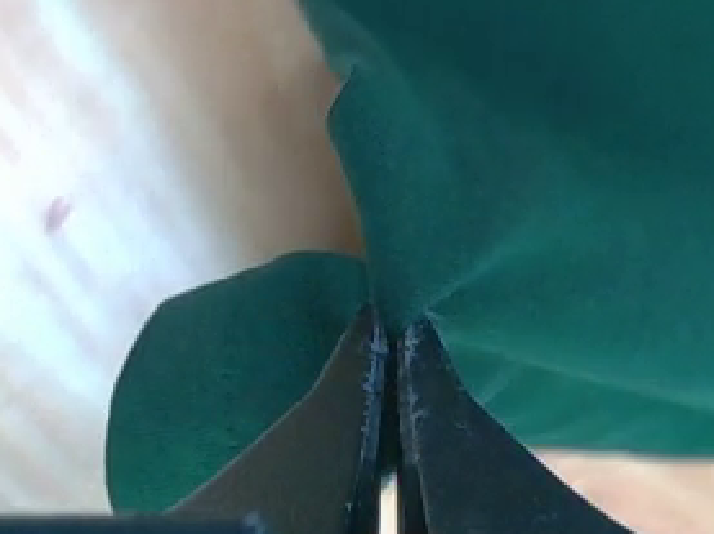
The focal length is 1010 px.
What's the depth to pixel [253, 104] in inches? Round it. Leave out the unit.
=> 10
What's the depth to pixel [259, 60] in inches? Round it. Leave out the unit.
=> 10
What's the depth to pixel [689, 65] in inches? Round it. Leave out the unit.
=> 11
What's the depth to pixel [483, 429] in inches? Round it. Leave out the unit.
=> 4
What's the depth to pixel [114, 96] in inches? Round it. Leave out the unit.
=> 10
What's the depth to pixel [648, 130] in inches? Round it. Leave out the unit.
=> 11
